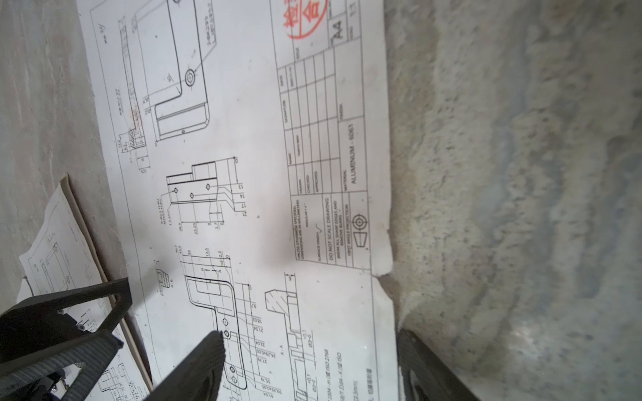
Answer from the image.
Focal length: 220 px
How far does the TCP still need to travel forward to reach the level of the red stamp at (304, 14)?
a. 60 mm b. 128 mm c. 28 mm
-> a. 60 mm
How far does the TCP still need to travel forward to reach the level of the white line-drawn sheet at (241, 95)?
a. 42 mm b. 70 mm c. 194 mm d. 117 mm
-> b. 70 mm
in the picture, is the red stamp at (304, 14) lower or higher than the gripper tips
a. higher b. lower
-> a. higher
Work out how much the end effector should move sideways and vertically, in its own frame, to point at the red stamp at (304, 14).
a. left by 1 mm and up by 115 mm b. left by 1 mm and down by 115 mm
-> a. left by 1 mm and up by 115 mm
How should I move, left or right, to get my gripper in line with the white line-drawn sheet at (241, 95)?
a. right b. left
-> b. left
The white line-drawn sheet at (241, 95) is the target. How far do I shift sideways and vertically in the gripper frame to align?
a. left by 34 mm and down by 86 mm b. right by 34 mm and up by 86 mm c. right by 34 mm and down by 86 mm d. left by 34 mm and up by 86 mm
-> d. left by 34 mm and up by 86 mm
